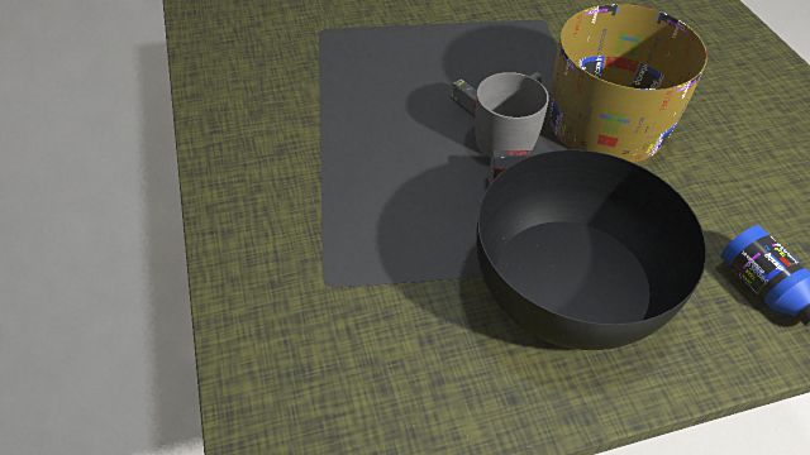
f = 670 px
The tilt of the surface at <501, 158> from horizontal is 1°.
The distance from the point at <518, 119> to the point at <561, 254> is 17 centimetres.
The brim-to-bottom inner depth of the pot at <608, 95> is 12 centimetres.
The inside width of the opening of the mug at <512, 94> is 8 centimetres.
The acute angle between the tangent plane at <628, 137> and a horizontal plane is 85°.
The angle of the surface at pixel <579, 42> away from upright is 2°.
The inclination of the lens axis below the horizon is 51°.
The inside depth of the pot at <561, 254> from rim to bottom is 9 centimetres.
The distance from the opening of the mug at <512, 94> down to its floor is 7 centimetres.
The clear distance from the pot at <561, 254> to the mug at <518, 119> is 7 centimetres.
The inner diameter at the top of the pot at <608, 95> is 17 centimetres.
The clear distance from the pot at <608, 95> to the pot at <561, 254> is 8 centimetres.
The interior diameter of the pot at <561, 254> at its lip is 22 centimetres.
